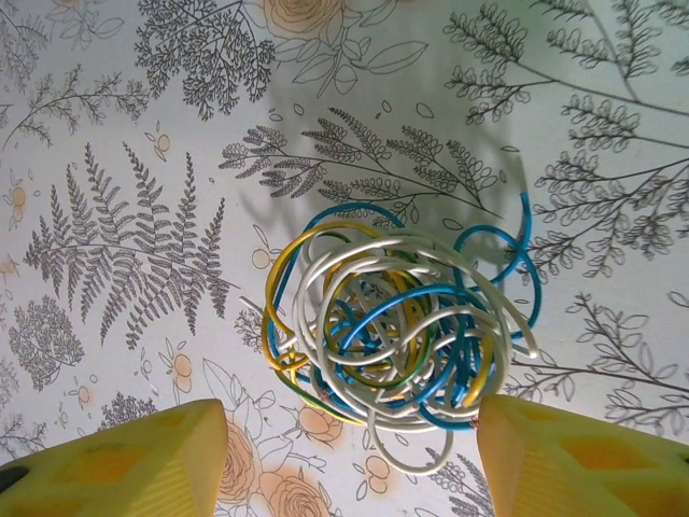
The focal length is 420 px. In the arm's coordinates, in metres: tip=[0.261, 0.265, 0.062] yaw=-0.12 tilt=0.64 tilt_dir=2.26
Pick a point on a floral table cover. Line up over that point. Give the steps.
Floral table cover: pixel (178, 134)
Going straight down, the gripper lands at: (387, 391)
Offset right in the image: about -0.107 m
Offset up in the image: about 0.090 m
Image right, in the arm's axes = (cos(yaw), sin(yaw)) = (cos(-0.12), sin(-0.12)) = (0.993, -0.120)
Image up, in the arm's axes = (-sin(yaw), cos(yaw)) = (0.120, 0.993)
Move = offset right * image right + offset up * image up = -0.107 * (0.993, -0.120) + 0.090 * (0.120, 0.993) = (-0.095, 0.102) m
New position = tip + move = (0.261, 0.265) + (-0.095, 0.102) = (0.166, 0.367) m
Distance to move = sqrt((-0.095)^2 + 0.102^2) = 0.139 m
Lined up to begin with (within 0.02 m)? 0.139 >= 0.02, so no
